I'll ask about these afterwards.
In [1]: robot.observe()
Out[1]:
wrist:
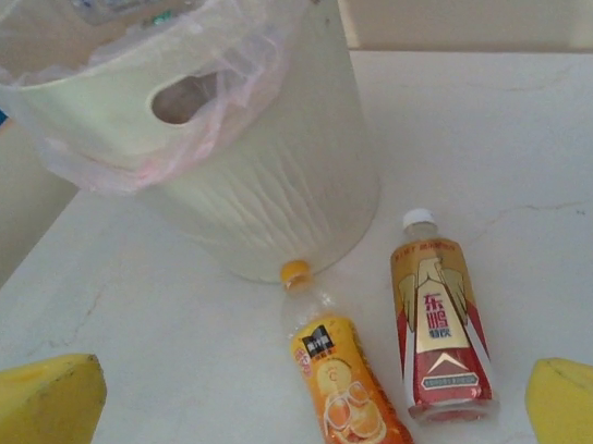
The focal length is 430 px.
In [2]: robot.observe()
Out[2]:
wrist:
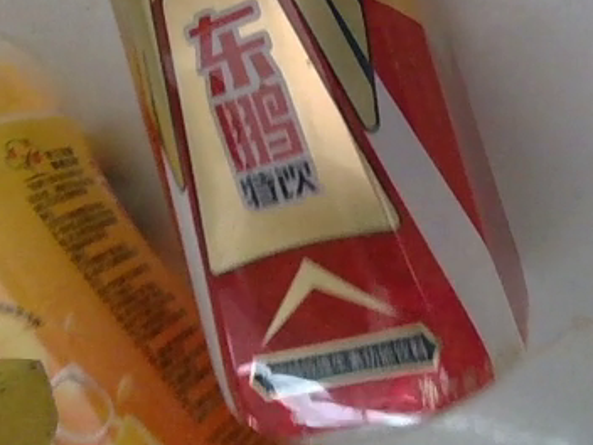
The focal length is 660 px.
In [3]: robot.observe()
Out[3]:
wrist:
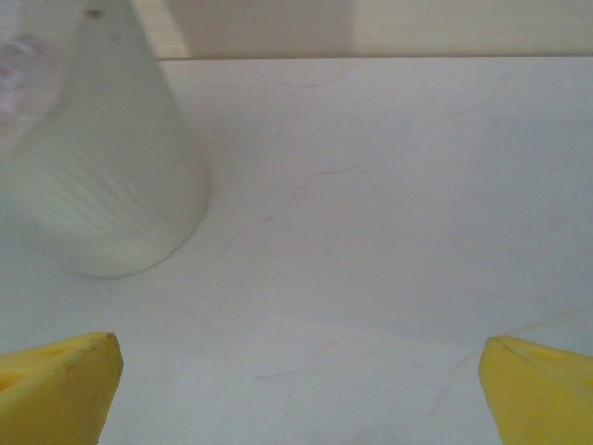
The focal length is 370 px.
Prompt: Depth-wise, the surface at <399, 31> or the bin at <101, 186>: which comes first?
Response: The bin at <101, 186>.

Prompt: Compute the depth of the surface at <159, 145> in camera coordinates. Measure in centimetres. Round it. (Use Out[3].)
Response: 35 cm.

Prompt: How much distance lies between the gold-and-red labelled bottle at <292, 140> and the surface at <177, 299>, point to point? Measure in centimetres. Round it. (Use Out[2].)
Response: 8 cm.

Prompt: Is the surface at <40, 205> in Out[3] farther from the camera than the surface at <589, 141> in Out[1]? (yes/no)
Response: No.

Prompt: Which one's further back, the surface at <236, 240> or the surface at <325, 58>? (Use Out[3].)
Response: The surface at <325, 58>.

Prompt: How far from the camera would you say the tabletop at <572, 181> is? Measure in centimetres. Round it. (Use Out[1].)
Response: 41 cm.

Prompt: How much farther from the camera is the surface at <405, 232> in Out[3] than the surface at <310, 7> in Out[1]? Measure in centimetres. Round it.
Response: 14 cm.

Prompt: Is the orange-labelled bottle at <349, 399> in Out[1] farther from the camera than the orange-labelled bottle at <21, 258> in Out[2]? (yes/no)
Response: Yes.

